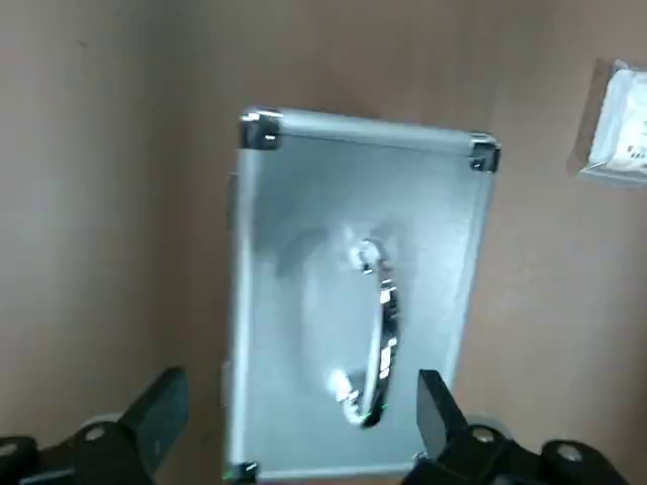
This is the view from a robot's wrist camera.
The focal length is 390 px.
What about the handle near (360, 391), within 0.2 meters of the jaw tips? (yes/no)
yes

